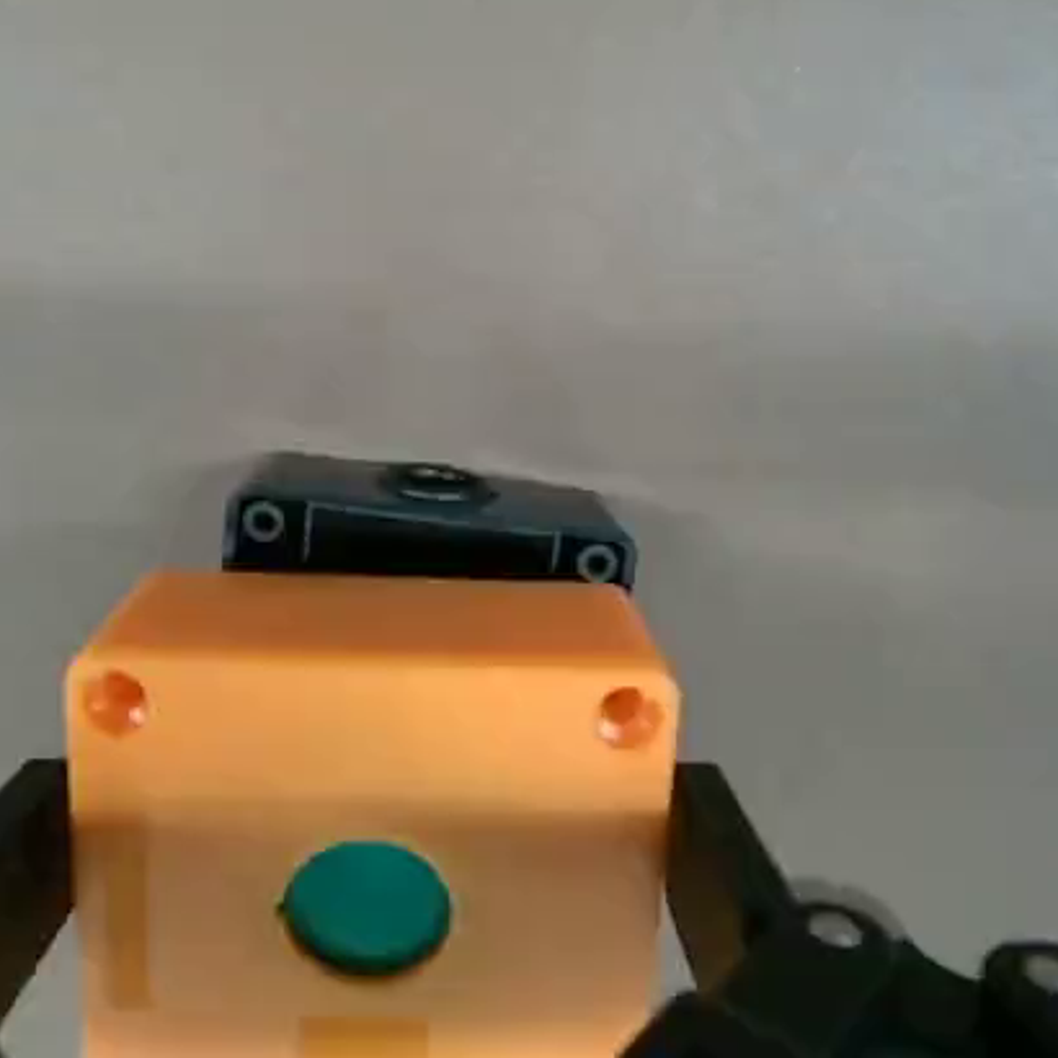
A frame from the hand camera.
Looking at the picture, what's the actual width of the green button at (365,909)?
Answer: 2.2 centimetres.
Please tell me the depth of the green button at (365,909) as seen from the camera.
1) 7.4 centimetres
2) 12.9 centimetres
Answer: 2
